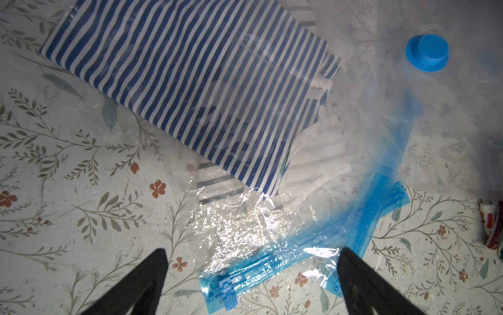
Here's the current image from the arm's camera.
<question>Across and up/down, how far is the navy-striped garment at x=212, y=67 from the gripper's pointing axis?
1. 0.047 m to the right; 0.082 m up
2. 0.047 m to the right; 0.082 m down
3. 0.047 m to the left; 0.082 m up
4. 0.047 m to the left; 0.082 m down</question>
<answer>3.</answer>
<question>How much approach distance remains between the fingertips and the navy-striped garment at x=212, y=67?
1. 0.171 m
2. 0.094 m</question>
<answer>1.</answer>
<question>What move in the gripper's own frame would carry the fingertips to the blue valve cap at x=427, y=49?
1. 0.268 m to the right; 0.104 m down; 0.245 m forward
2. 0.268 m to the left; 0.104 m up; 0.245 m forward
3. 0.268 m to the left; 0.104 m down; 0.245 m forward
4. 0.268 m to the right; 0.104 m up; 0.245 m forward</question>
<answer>4.</answer>
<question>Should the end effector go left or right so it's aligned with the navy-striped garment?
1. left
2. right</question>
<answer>1.</answer>
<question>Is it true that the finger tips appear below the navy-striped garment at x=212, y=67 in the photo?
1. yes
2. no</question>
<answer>1.</answer>
